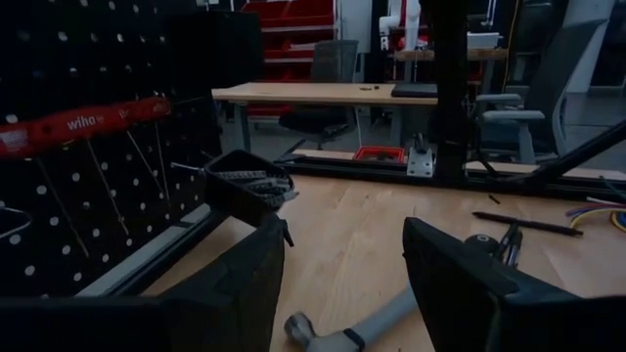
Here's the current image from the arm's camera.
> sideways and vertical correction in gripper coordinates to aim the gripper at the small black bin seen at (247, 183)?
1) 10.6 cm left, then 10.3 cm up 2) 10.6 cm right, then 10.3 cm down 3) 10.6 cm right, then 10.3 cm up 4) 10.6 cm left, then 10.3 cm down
4) 10.6 cm left, then 10.3 cm down
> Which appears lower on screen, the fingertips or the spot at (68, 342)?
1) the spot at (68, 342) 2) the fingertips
1) the spot at (68, 342)
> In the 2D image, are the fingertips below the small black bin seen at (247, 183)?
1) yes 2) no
1) yes
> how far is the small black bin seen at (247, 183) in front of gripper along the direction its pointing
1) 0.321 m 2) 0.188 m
1) 0.321 m
